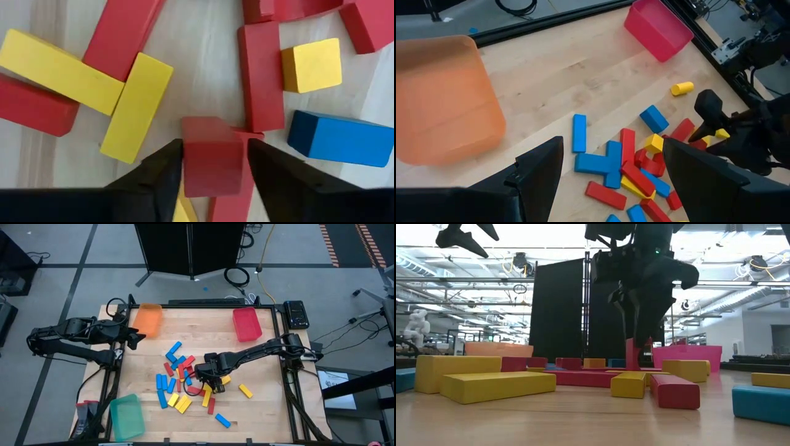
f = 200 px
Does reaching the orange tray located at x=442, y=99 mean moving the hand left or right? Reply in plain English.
The lateral correction needed for the orange tray located at x=442, y=99 is to the left.

